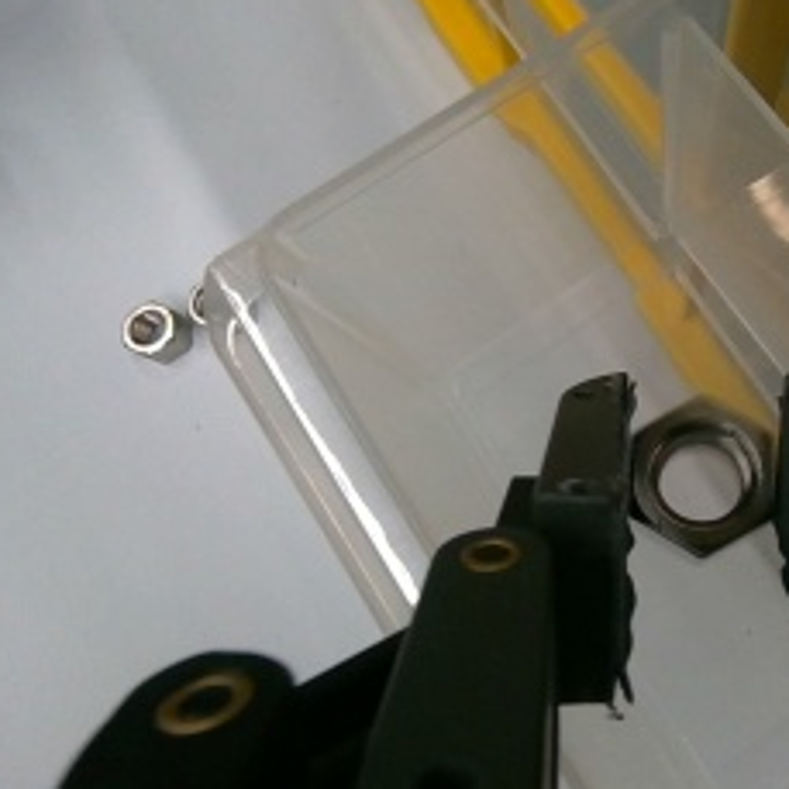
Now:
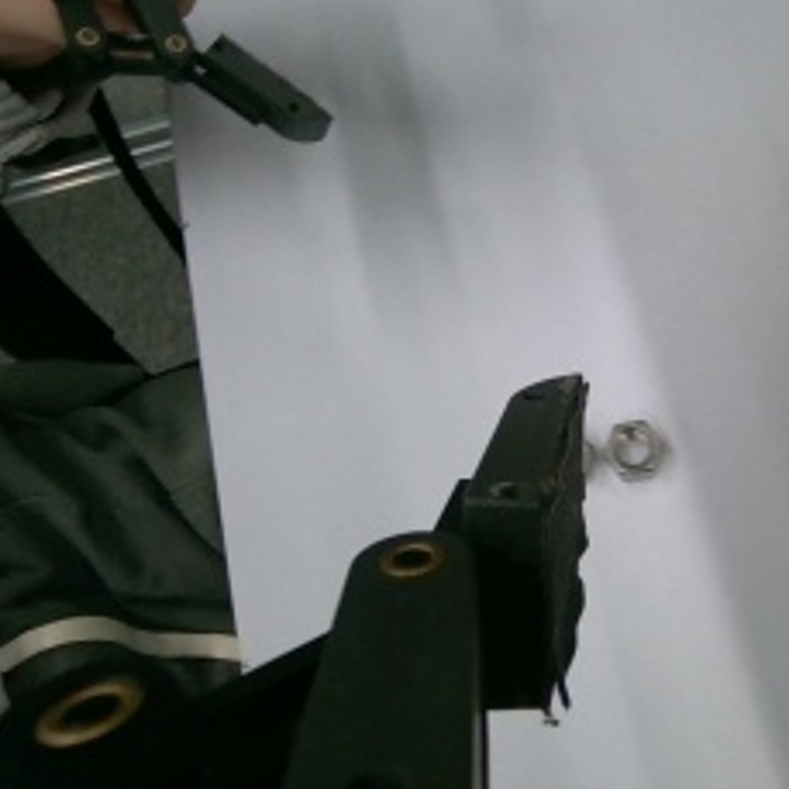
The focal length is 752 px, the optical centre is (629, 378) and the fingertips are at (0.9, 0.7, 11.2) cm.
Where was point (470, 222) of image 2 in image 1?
[16, 138]
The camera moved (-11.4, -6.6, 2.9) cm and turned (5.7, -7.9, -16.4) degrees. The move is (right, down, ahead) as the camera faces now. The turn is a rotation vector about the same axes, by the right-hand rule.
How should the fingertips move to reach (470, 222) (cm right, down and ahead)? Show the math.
Same point in image 1: (16, 138)
Lens distortion: small
Without the rotation = (16, 138) rotated by (-5.7, 7.9, 16.4) degrees = (256, 105)
Disparity in x = 256 − 470 = -214 px
Pixels from centre = 256 − 629 = -373 px
Depth = (focal length × move right − pixels from centre × move ahead) / disparity = (752 × (-11.4) − (-373) × 2.9) / (-214) = (-8572.8 − (-1081.7)) / (-214) = -7491.1 / (-214) = 35.0 cm
Right of the camera = (x − centre x) × depth / focal length = (470 − 629) × 35.0 / 752 = -7.4 cm
Down from the camera = (y − centre y) × depth / focal length = (222 − 378) × 35.0 / 752 = -7.3 cm
From the fingertips = (right, down, depth) − fingertips = (-7.4, -7.3, 35.0) − (0.9, 0.7, 11.2) = (-8.3, -8.0, 23.8) cm
Between the fingers? no
